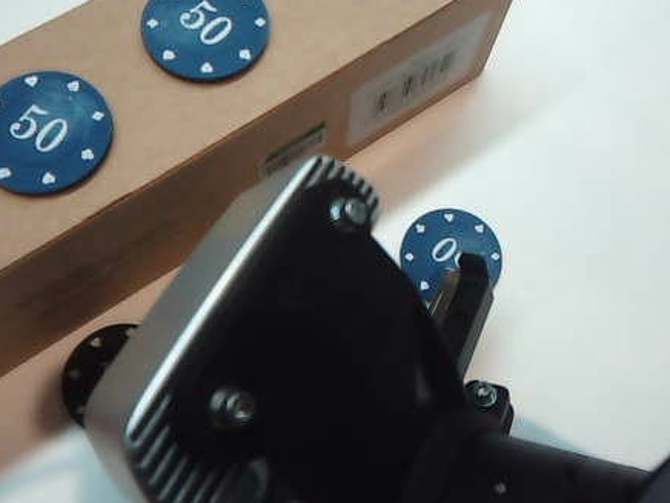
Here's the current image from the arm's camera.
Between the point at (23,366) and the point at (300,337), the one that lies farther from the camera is the point at (23,366).
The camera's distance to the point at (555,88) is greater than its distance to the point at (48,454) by 5.6cm.
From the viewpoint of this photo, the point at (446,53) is 25.0cm away.
